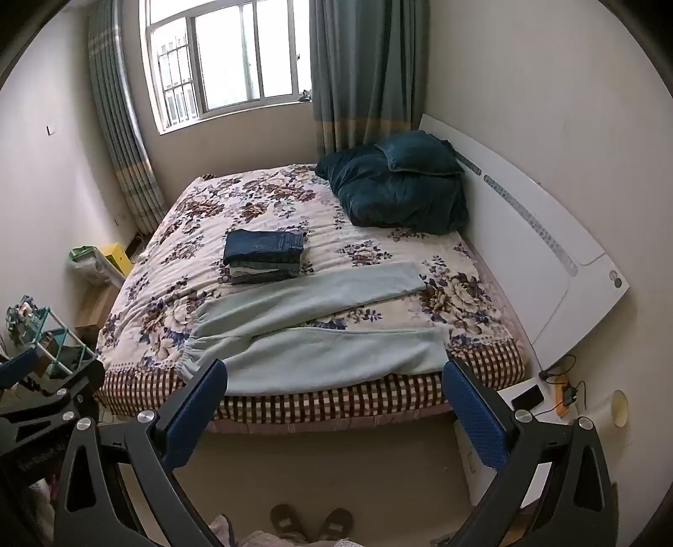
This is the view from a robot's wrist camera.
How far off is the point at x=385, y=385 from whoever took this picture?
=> Its depth is about 0.663 m.
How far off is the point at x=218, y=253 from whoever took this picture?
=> Its depth is about 1.068 m.
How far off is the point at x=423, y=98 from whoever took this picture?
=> Its depth is about 1.466 m.
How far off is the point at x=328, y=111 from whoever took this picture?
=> Its depth is about 1.521 m.
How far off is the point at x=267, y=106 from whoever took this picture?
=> Its depth is about 1.509 m.
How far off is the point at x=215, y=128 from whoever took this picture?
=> Its depth is about 1.555 m.
